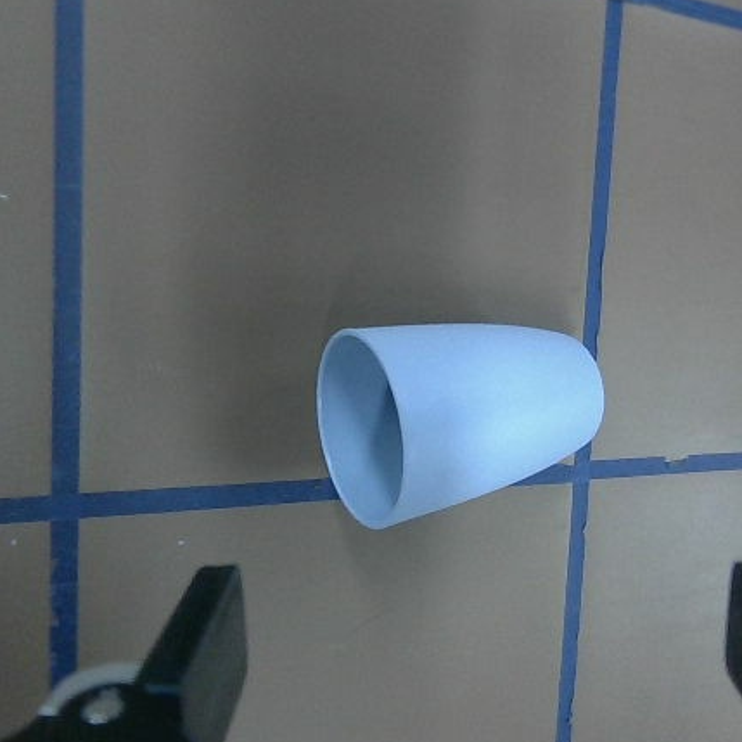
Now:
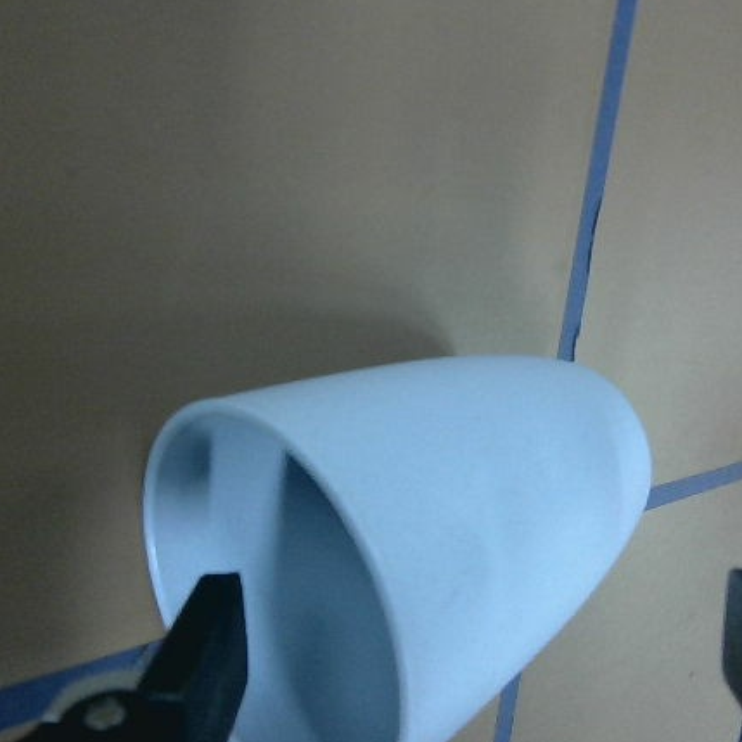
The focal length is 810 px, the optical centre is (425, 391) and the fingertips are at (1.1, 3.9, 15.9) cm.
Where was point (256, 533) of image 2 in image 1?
[369, 405]
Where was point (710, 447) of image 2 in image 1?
out of view
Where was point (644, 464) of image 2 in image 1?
[586, 401]
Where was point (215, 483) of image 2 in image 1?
[352, 378]
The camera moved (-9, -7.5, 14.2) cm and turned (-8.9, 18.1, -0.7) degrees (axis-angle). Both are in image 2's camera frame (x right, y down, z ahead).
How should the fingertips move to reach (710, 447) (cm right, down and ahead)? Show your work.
In image 1: out of view, so can't triangulate
Depth ≈ 35.3 cm
Right of the camera = (x − centre x) × depth / focal length = (710 − 425) × 35.3 / 810 = 12.4 cm
Down from the camera = (y − centre y) × depth / focal length = (447 − 391) × 35.3 / 810 = 2.4 cm
Offset = (right, down, depth) − fingertips = (12.4, 2.4, 35.3) − (1.1, 3.9, 15.9) = (11.3, -1.5, 19.4) cm
Between the fingers? no
